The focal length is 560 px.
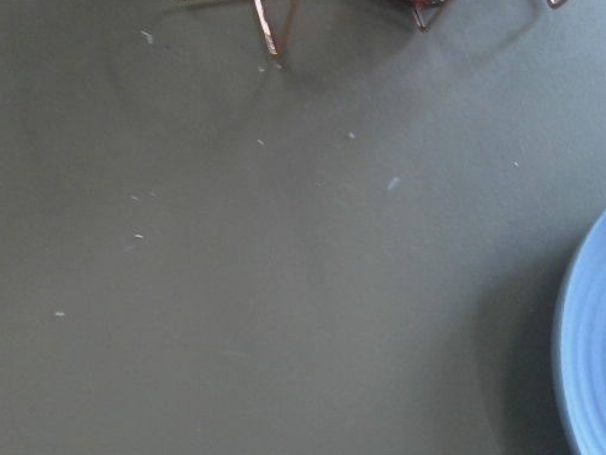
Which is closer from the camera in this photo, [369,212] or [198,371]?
[198,371]

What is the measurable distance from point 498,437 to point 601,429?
54 mm

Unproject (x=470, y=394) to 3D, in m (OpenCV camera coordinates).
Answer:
(0.085, 0.084, 0.280)

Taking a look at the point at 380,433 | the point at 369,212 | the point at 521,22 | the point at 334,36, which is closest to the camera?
the point at 380,433

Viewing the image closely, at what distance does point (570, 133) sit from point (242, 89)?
19.0 cm

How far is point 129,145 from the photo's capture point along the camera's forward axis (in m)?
0.277

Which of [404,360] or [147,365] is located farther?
[404,360]

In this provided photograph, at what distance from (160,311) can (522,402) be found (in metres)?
0.188

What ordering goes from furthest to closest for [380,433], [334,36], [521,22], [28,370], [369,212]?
[521,22]
[334,36]
[369,212]
[380,433]
[28,370]

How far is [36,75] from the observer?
27.6 cm

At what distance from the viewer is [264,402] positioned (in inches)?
10.25

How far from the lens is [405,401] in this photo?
10.74 inches

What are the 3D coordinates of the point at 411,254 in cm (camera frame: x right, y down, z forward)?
(5.6, 1.4, 29.1)

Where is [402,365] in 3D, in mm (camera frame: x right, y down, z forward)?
(50, 69, 277)

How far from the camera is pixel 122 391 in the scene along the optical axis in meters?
0.250

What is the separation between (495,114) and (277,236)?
0.145 m

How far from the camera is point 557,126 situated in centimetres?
32.5

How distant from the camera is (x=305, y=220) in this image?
0.285m

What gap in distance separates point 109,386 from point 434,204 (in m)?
0.185

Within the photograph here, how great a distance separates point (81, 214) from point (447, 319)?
188mm

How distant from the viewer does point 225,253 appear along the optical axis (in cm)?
27.3

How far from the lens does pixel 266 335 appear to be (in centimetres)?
26.8
